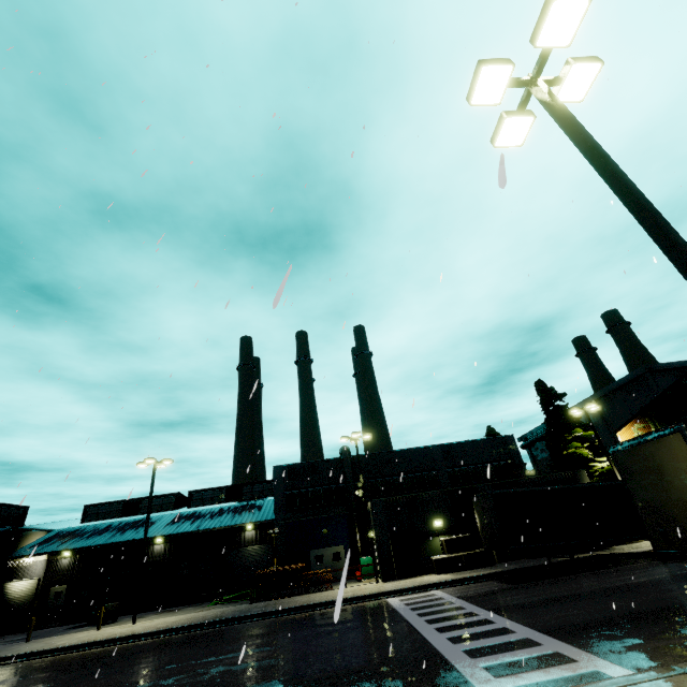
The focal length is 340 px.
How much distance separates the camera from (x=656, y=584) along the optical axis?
41.5 ft

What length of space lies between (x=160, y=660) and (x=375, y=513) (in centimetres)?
1495

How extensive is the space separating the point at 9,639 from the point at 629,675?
3844cm

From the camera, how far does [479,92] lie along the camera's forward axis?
6.66m

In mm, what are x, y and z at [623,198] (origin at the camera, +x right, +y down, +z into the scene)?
(4073, -2119, 5004)

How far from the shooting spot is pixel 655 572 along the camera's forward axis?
14.6 metres

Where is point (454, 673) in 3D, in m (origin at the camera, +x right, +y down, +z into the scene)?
(2.49, 7.40, 7.70)

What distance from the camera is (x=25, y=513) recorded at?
36.9 m

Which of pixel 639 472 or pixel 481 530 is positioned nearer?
pixel 639 472

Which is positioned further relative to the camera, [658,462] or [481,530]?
[481,530]

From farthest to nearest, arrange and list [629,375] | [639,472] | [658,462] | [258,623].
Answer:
[629,375] → [258,623] → [639,472] → [658,462]

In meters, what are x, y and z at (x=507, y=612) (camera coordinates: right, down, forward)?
(5.73, 9.41, 12.02)

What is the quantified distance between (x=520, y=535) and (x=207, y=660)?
15.0 m

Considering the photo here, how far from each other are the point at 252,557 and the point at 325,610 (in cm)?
2241

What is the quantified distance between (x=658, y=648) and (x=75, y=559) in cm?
4733

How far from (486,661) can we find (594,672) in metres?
2.28

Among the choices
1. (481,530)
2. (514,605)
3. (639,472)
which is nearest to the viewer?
(639,472)

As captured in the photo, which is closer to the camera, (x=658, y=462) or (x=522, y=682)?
(x=522, y=682)

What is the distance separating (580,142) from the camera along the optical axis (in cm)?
565

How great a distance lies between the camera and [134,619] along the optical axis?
2139 cm

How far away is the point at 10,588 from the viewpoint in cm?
3131

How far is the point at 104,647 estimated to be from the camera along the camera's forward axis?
55.6ft

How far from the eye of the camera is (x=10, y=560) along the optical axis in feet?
103
